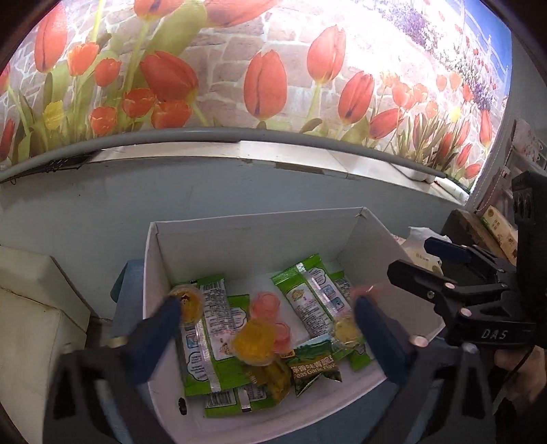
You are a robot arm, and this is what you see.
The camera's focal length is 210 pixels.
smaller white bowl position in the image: Not visible.
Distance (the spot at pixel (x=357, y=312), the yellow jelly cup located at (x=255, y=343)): 11.9 cm.
